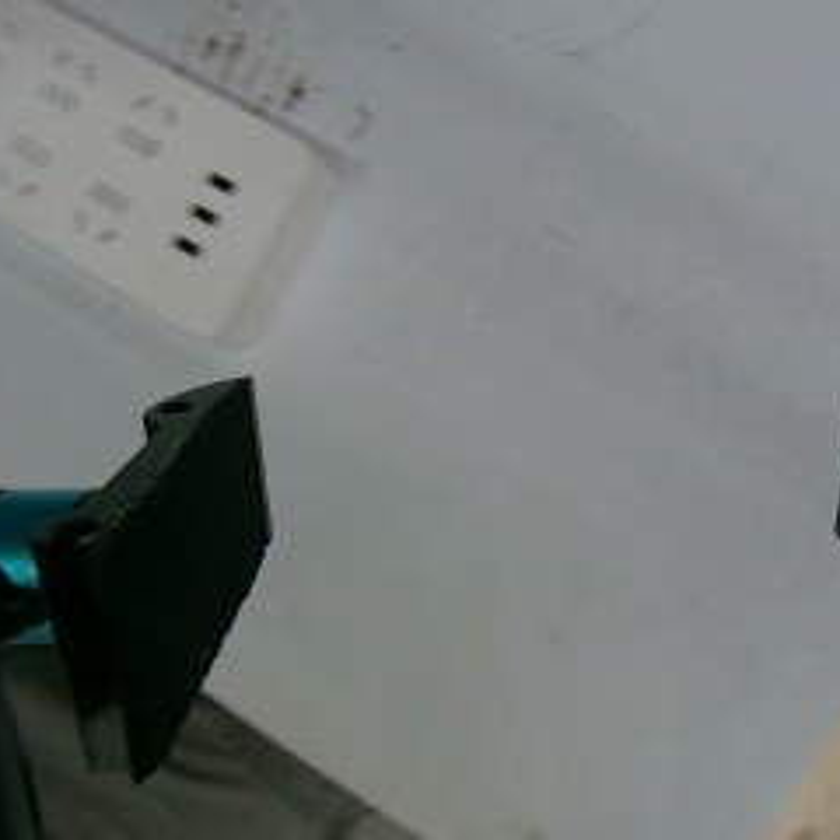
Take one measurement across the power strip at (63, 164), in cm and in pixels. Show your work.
Physical size ≈ 8.8 cm
Edges: (24, 237), (127, 46)
Apparent size = √((127 - 24)² + (237 - 46)²) = 217 px
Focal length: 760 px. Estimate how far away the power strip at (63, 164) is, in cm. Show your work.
Distance = focal length · physical size / apparent size = 760 · 8.8 / 217 = 30.8 cm
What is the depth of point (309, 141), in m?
0.321
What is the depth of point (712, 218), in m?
0.294
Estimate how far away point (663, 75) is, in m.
0.298
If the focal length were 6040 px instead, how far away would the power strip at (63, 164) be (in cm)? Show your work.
Distance = focal length · physical size / apparent size = 6040 · 8.8 / 217 = 244.9 cm
